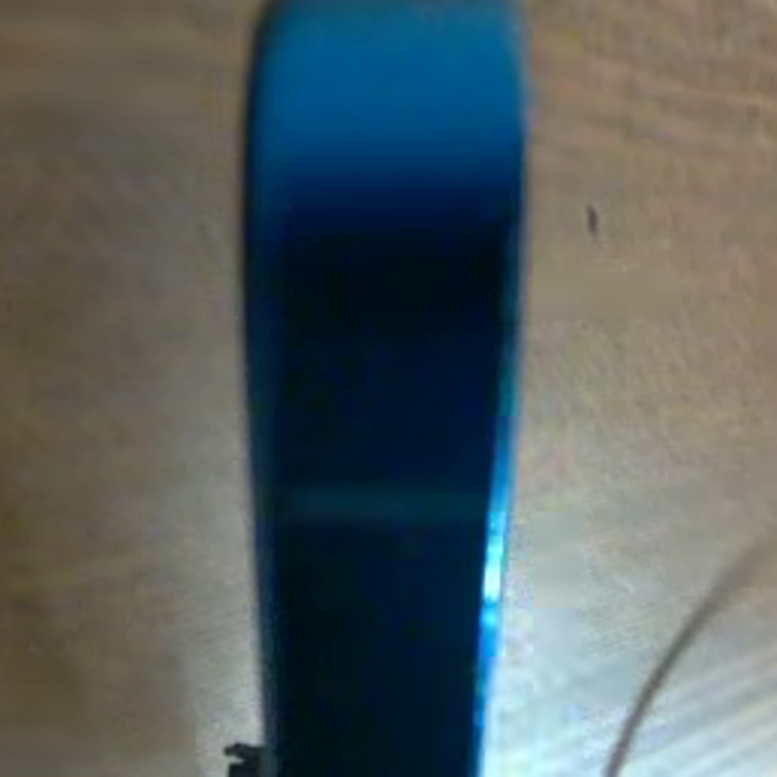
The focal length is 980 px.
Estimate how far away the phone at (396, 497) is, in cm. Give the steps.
Physical size ≈ 1.3 cm
Endpoints: (255, 493), (501, 500)
Apparent size = sqrt((501 - 255)^2 + (500 - 493)^2) = 246 px
Distance = focal length * physical size / apparent size = 980 * 1.3 / 246 = 5.2 cm
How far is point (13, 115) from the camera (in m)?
0.12
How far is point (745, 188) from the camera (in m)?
0.23
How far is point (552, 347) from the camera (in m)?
0.20
